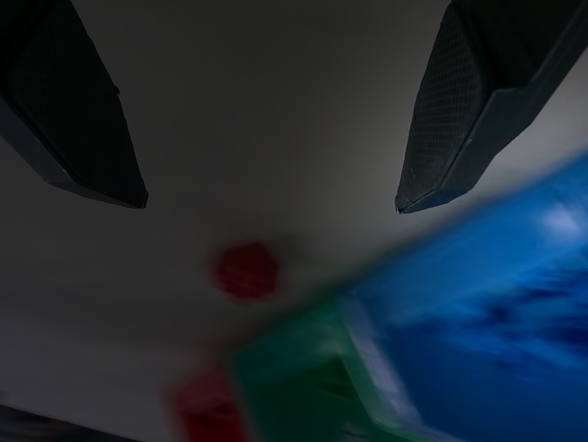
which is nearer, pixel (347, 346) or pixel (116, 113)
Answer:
Pixel (116, 113).
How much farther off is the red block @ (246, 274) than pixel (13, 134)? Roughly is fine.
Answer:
14 cm.
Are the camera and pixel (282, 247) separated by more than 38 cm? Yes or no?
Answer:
No.
